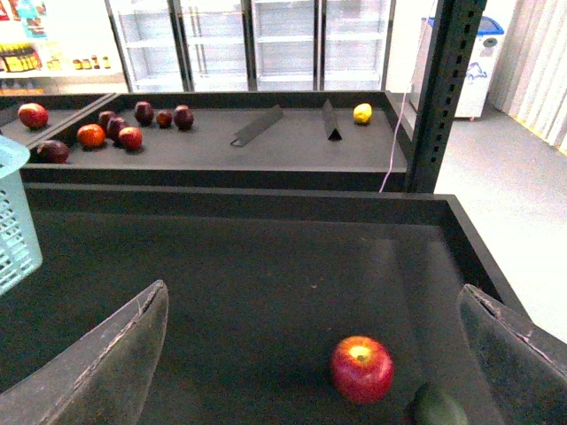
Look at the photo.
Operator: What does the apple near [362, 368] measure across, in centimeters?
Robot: 8 cm wide.
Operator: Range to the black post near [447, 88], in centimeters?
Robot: 65 cm or so.
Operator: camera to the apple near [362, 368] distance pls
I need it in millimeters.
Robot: About 444 mm from the camera.
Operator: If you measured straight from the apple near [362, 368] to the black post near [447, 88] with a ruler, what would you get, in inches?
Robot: It's about 21 in.
